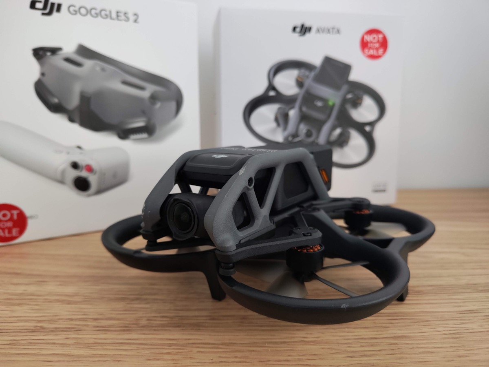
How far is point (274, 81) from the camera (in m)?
0.378
